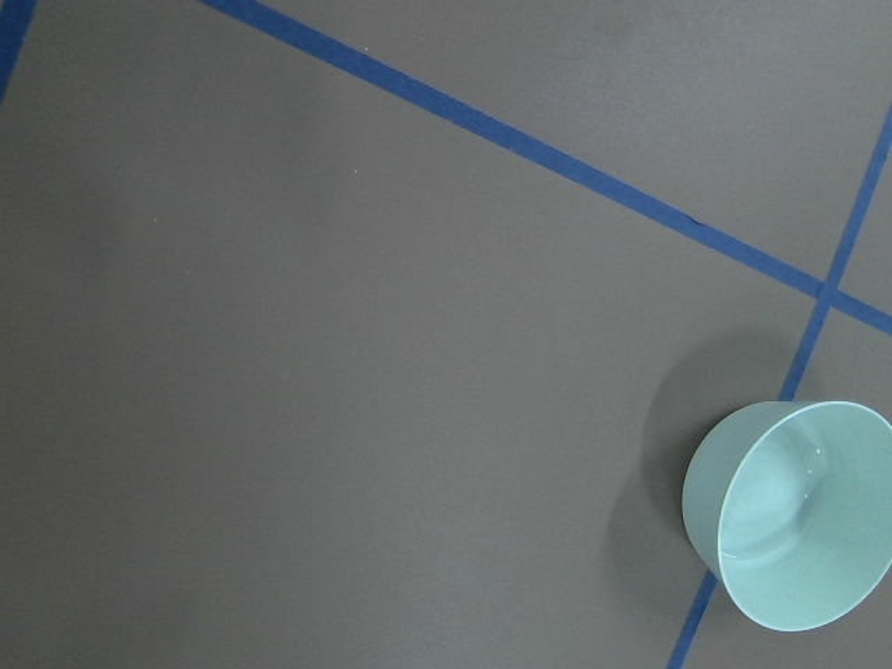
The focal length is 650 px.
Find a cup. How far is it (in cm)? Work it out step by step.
Position in the image: (788, 481)
Opposite edges: (787, 402), (787, 630)
Span in the image = 630 - 402 = 228 px
Physical span ≈ 11.6 cm
Depth = focal length · physical span / span in the image = 650 · 11.6 / 228 = 33.1 cm
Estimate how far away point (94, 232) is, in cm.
25.6
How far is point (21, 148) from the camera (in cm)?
24.5
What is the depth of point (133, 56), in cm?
25.1
